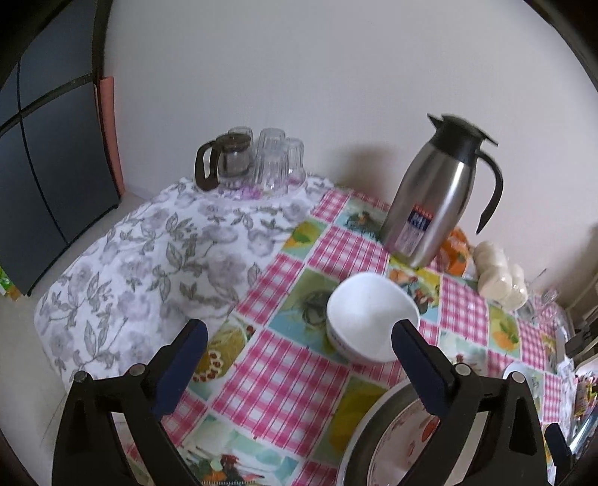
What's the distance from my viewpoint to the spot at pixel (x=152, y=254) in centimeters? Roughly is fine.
I'd estimate 33 centimetres.
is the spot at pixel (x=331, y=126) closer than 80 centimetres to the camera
yes
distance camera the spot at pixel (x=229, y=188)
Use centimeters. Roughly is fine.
It's roughly 48 centimetres from the lens.
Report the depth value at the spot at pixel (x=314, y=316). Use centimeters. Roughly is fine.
Depth: 30 centimetres.
